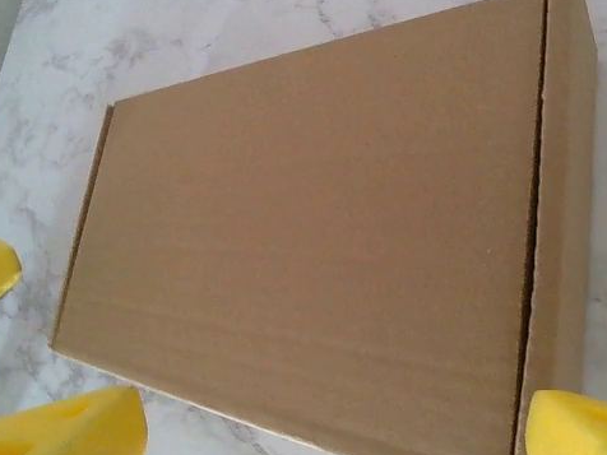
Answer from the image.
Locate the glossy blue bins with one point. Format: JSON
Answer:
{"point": null}
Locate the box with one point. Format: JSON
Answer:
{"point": [321, 256]}
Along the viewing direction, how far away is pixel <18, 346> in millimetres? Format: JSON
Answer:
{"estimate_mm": 453}
